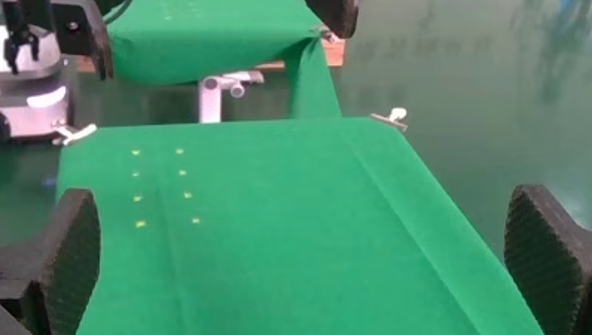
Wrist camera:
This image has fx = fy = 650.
The range from the camera to the spot at (333, 231) is 847 mm.
The range from the camera to the spot at (289, 139) is 1037 mm.
The range from the camera to the spot at (183, 224) is 840 mm.
The range from the camera to the spot at (134, 52) is 1336 mm.
The range from the camera to the spot at (136, 311) is 708 mm.
